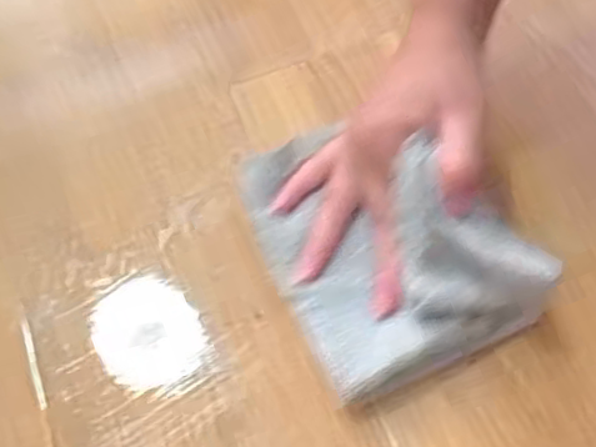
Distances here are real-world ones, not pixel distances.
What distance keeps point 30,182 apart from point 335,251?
19.7cm

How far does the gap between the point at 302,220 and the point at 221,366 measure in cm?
8.9

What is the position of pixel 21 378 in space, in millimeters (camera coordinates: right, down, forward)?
(-147, 83, 398)

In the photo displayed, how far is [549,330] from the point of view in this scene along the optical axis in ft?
1.271

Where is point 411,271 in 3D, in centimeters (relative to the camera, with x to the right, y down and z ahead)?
(5.7, 2.4, 37.5)

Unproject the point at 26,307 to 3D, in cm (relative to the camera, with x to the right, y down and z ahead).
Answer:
(-15.1, 4.7, 41.7)

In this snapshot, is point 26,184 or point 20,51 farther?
point 20,51

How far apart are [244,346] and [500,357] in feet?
0.433

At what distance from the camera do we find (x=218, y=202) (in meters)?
0.439

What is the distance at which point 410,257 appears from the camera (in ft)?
1.235

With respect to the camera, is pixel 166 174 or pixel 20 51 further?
pixel 20 51

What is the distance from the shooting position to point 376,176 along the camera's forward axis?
0.386 m

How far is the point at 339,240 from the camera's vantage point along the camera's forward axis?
1.317 feet

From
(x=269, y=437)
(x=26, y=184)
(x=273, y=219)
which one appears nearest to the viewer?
(x=269, y=437)

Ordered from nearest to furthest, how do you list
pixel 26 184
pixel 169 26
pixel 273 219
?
pixel 273 219
pixel 26 184
pixel 169 26

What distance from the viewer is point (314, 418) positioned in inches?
14.71

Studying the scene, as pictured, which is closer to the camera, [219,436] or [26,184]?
[219,436]

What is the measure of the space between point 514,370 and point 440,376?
0.122ft

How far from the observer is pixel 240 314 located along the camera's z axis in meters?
0.407

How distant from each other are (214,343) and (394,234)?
111 mm

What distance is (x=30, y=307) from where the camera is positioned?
1.367ft

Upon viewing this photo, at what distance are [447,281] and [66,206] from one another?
0.753 feet

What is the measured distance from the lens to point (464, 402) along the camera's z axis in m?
0.374
